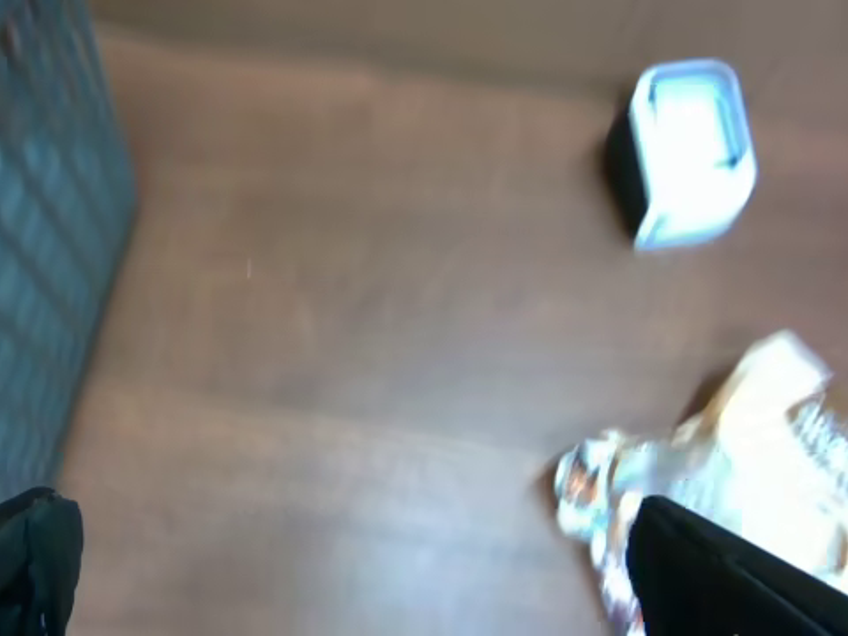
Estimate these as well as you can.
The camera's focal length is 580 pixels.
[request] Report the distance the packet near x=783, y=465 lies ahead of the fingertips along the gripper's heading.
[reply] I'd say 215 millimetres.
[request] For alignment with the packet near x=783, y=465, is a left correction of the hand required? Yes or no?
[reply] no
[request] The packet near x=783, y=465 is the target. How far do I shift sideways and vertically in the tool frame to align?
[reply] The gripper should go 278 millimetres right and 171 millimetres down.
